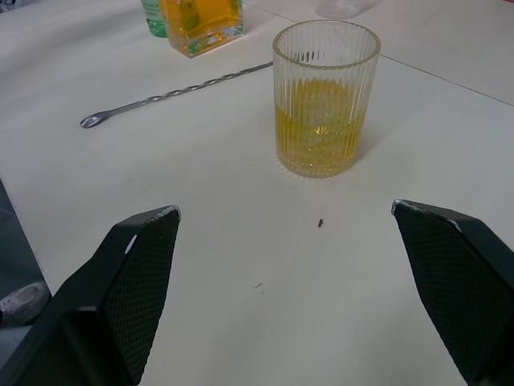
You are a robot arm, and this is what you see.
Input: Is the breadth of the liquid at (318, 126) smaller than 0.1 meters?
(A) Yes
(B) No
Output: (A)
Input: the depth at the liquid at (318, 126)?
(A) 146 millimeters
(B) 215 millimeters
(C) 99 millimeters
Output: (B)
